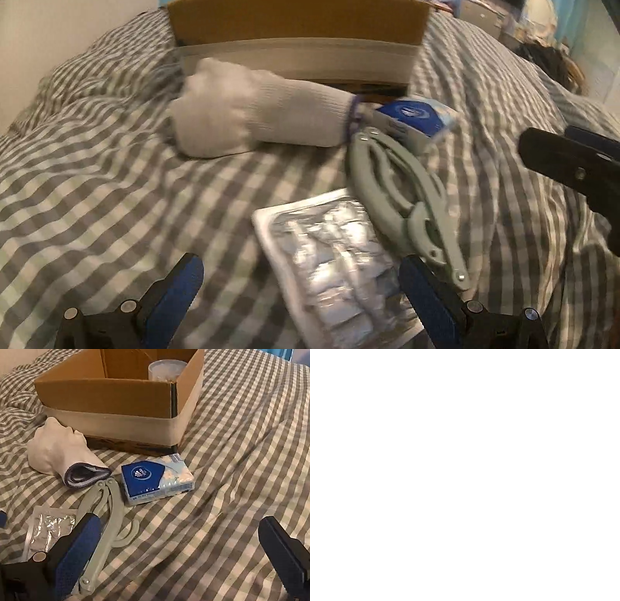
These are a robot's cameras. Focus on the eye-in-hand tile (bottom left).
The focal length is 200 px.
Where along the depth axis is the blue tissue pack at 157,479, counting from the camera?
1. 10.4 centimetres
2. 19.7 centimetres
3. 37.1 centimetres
2
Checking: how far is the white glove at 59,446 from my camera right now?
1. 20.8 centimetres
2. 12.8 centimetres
1
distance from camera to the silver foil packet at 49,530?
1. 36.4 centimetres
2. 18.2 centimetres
2
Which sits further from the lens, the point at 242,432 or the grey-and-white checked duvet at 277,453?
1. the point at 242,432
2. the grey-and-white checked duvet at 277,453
1
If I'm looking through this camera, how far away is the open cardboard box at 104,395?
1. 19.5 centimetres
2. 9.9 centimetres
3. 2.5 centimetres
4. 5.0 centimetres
1
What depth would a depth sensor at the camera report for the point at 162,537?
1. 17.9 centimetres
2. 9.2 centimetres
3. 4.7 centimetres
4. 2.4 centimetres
1
